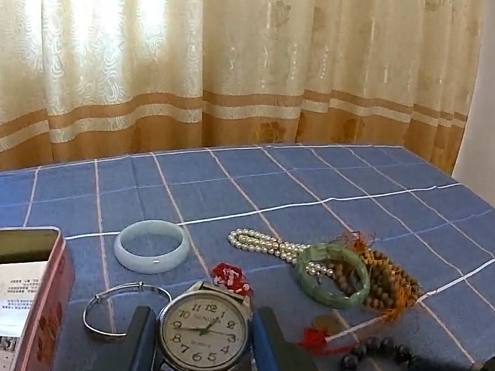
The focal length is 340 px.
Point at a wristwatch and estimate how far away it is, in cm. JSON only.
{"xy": [203, 326], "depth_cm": 11.9}
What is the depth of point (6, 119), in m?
0.683
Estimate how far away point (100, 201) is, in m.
0.401
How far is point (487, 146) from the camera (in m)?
1.161
